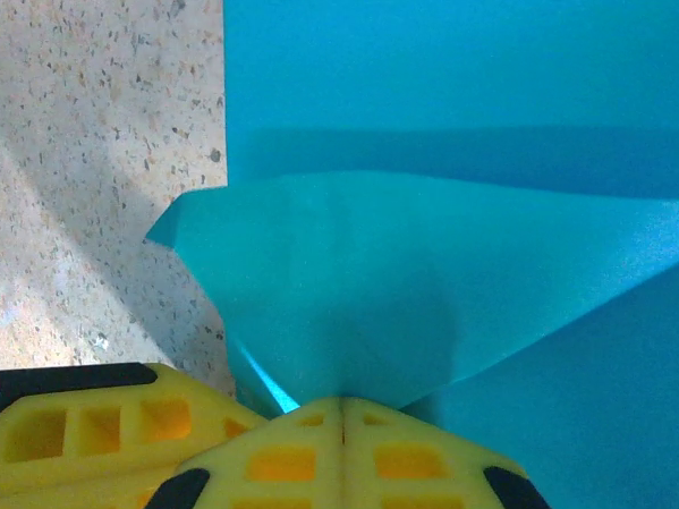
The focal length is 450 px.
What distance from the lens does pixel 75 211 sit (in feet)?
0.516

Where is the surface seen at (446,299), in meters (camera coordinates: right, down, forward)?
(0.018, 0.008, 0.075)

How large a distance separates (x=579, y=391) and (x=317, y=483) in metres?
0.041

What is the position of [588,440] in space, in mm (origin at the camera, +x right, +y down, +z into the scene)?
(38, 28, 67)

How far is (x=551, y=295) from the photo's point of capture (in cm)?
6.3

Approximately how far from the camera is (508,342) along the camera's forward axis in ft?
0.227

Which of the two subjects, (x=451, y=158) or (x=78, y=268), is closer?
(x=451, y=158)

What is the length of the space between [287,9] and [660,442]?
0.313 feet

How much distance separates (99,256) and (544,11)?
0.487ft

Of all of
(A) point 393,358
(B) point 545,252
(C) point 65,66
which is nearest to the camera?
(B) point 545,252

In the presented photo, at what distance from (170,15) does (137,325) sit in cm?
9.3

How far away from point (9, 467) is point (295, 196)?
0.235 feet

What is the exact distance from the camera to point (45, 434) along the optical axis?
0.290 feet

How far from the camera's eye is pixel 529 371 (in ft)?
0.232

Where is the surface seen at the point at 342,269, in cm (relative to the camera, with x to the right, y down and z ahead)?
(0.1, 0.3, 8.6)

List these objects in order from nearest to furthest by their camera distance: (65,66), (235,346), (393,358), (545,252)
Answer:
(545,252)
(393,358)
(235,346)
(65,66)

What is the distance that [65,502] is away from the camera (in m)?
0.076

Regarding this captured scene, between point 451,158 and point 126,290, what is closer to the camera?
point 451,158

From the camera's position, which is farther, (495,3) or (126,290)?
(126,290)

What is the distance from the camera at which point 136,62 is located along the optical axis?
0.392ft

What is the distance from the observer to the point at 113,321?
0.503 ft

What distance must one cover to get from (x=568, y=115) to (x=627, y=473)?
0.052 meters

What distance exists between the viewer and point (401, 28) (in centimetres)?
7.3
